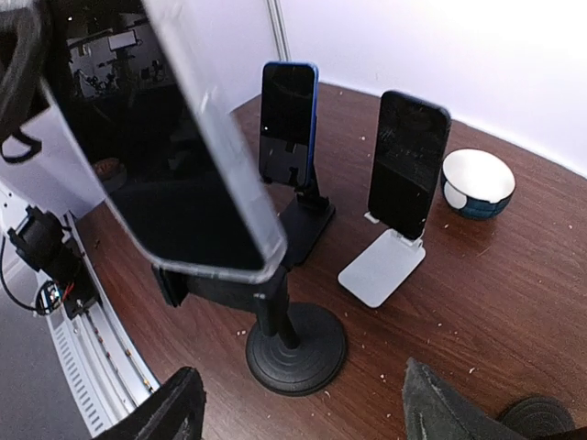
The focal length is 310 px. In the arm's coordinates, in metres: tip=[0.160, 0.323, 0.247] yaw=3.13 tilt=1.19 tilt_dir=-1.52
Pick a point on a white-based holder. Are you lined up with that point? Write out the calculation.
White-based holder: pixel (376, 274)
Where the gripper would land, going straight down: (340, 434)
Offset right in the image ≈ 0.059 m
Offset up in the image ≈ 0.186 m
Image right, in the arm's axes = (cos(yaw), sin(yaw)) = (cos(3.13), sin(3.13)) = (-1.000, 0.012)
Image up, in the arm's axes = (-sin(yaw), cos(yaw)) = (-0.012, -1.000)
Move = offset right × image right + offset up × image up = 0.059 × (-1.000, 0.012) + 0.186 × (-0.012, -1.000) = (-0.061, -0.185) m
Goal = tip + move = (0.160, 0.323) + (-0.061, -0.185) = (0.099, 0.138) m
Distance to move = √((-0.061)² + (-0.185)²) = 0.195 m
Lined up (within 0.02 m)? 0.195 ≥ 0.02, so no
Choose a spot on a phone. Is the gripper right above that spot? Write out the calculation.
Phone: pixel (415, 126)
Where the gripper would land, going straight down: (340, 434)
Offset right in the image ≈ 0.098 m
Offset up in the image ≈ 0.208 m
Image right, in the arm's axes = (cos(yaw), sin(yaw)) = (cos(3.13), sin(3.13)) = (-1.000, 0.012)
Image up, in the arm's axes = (-sin(yaw), cos(yaw)) = (-0.012, -1.000)
Move = offset right × image right + offset up × image up = 0.098 × (-1.000, 0.012) + 0.208 × (-0.012, -1.000) = (-0.100, -0.207) m
Goal = tip + move = (0.160, 0.323) + (-0.100, -0.207) = (0.060, 0.116) m
Distance to move = √((-0.100)² + (-0.207)²) = 0.230 m
Lined up (within 0.02 m)? 0.230 ≥ 0.02, so no
